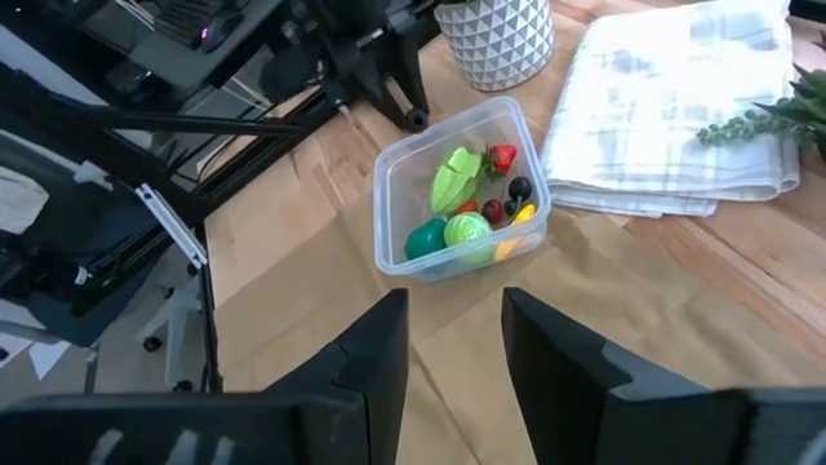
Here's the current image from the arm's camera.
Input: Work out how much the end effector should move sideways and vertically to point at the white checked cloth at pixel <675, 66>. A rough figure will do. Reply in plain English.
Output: 25 cm to the right and 7 cm up, then it's aligned.
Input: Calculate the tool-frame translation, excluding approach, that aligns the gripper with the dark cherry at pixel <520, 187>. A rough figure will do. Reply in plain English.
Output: The alignment correction needed for the dark cherry at pixel <520, 187> in gripper coordinates is 9 cm to the right and 5 cm down.
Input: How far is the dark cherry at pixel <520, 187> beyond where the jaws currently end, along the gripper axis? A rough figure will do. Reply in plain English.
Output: Estimated 32 cm.
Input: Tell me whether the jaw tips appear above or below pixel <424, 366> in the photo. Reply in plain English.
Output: The jaw tips appear above pixel <424, 366> in the photo.
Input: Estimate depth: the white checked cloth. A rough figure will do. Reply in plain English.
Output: 42 cm from the camera.
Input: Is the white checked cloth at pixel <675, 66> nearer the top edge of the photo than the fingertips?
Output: Yes.
